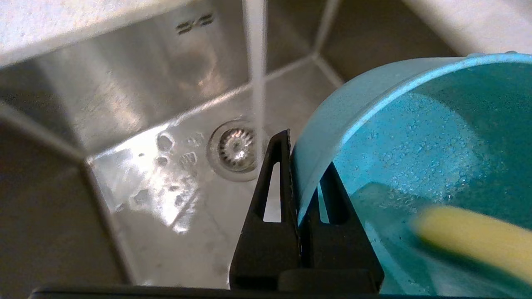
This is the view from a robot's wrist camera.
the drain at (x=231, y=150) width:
83 mm.
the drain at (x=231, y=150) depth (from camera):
465 mm.
